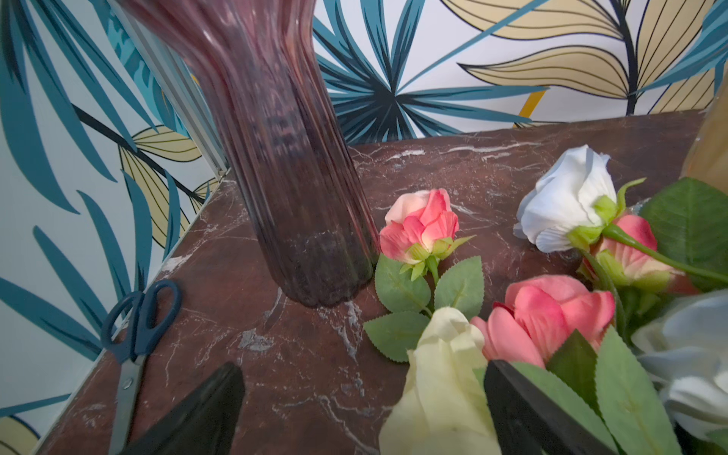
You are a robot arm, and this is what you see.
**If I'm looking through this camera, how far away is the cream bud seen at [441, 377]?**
4.6 in

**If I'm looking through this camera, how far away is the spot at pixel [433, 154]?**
14.2 in

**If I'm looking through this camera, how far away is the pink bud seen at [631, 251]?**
6.8 in

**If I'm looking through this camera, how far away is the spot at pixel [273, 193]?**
6.1 in

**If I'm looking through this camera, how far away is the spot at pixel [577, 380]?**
5.1 in

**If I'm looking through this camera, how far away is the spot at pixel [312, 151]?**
6.0 in

